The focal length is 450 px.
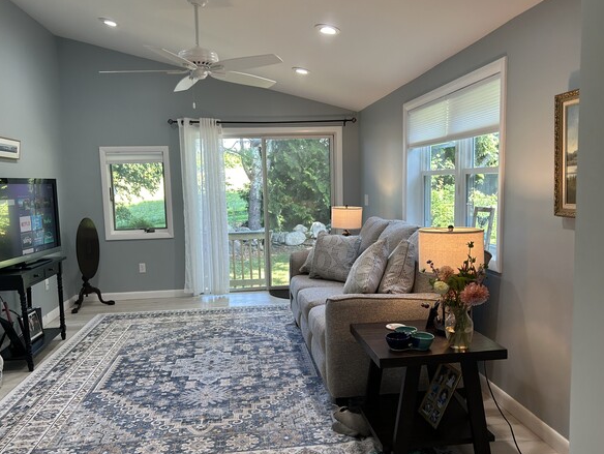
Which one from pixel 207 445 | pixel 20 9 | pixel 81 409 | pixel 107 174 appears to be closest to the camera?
pixel 207 445

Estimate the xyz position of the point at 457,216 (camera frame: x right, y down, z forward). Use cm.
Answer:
(114, -8, 332)

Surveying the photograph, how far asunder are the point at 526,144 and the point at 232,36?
251 centimetres

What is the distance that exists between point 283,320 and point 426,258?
2387 mm

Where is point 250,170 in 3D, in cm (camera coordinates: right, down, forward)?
(-64, -71, 561)

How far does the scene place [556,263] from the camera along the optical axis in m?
2.16

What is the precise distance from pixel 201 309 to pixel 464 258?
3320 mm

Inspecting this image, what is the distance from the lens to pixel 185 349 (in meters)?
3.69

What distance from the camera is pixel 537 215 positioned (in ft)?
7.53

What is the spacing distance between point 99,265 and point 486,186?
14.5 feet

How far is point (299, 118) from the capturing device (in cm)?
551

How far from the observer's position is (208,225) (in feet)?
17.5

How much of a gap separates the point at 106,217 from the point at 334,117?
9.85 feet

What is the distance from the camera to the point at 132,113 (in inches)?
207

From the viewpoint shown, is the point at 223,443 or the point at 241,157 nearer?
the point at 223,443

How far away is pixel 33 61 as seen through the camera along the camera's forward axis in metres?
4.45

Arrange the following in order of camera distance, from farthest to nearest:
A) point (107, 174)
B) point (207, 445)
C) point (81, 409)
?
point (107, 174), point (81, 409), point (207, 445)

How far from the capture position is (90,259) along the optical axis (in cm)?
511

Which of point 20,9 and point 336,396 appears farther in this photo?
point 20,9

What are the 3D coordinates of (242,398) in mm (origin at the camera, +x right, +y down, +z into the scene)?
(-374, 1079, 2807)

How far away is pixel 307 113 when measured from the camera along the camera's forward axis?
552cm

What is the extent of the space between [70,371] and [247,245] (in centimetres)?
287

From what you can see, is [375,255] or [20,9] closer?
[375,255]
